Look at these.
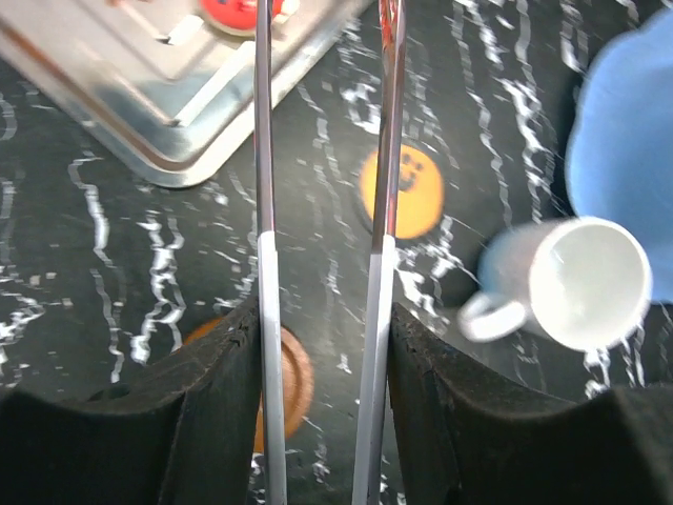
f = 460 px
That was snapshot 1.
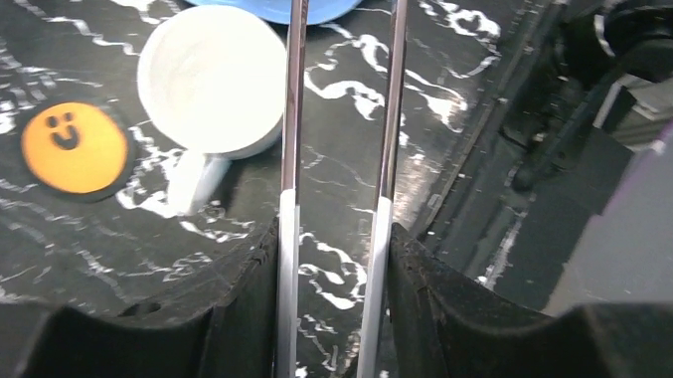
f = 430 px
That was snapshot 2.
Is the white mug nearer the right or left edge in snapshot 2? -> left
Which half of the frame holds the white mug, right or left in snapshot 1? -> right
